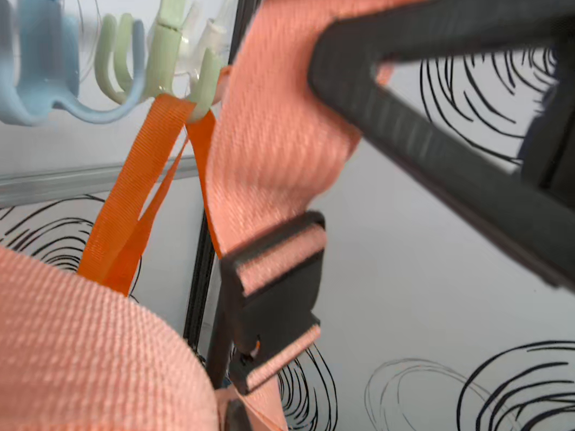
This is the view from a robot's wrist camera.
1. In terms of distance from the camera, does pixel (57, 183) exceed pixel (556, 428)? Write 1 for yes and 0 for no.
0
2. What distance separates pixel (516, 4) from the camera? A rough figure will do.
8 centimetres
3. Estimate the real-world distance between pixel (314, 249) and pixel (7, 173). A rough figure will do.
45 centimetres
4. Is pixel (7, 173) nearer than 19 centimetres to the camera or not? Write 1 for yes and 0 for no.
0
